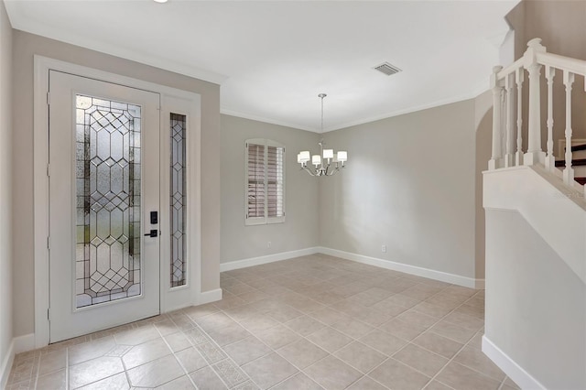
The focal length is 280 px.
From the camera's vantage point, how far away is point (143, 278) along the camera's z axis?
3.13 m

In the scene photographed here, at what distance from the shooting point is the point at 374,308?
3479 mm

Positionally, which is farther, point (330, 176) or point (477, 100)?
point (330, 176)

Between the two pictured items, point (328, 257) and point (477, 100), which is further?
point (328, 257)

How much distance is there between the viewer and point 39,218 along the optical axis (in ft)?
8.45

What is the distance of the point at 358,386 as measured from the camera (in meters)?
2.06

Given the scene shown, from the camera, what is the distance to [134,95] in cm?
307

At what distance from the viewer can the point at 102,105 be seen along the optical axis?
9.52 feet

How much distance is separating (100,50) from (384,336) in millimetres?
4135

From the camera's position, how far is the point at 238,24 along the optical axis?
2.55 m

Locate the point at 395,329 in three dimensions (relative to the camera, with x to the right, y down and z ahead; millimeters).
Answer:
(1094, 1437, 2957)

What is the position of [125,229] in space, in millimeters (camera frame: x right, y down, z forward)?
(-1823, 375, 3012)

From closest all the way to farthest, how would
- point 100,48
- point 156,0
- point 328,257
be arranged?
point 156,0 < point 100,48 < point 328,257

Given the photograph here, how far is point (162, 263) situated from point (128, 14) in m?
2.54

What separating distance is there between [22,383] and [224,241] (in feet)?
10.6

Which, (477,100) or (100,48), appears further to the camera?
(477,100)

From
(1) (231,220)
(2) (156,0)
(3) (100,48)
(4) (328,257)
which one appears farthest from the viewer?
(4) (328,257)

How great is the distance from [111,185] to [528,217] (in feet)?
12.4

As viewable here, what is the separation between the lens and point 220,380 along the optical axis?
213 cm

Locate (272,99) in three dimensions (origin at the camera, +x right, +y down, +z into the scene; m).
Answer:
(-0.34, -1.58, 4.57)

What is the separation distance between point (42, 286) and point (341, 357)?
2.83 metres

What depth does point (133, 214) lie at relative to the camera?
10.0 ft

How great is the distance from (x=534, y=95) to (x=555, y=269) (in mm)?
1256
